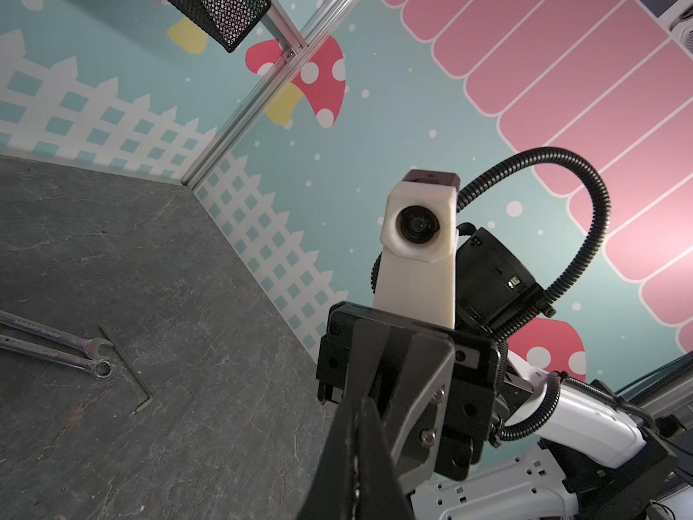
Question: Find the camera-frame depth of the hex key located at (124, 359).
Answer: 38 cm

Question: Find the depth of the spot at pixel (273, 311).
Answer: 70 cm

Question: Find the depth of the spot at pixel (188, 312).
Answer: 51 cm

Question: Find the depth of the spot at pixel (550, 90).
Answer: 56 cm

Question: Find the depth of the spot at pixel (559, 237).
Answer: 58 cm

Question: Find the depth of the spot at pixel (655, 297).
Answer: 55 cm

